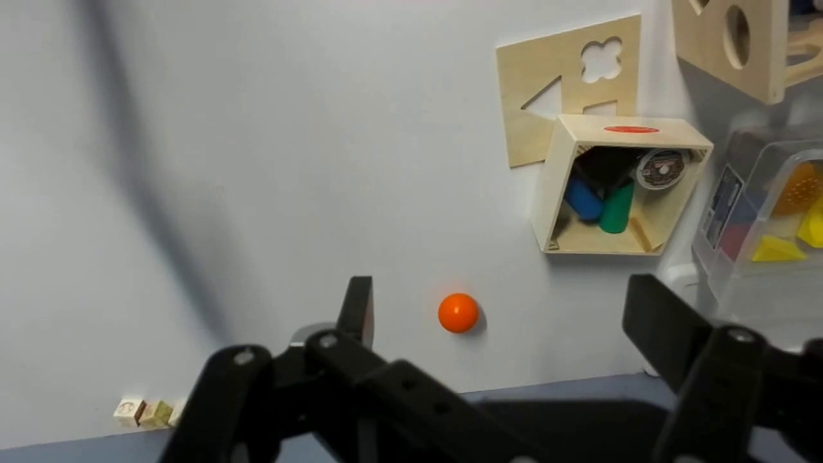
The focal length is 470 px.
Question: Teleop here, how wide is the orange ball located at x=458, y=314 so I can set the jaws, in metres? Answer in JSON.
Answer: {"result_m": 0.050}

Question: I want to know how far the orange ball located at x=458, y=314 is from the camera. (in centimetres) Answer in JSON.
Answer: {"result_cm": 57.8}

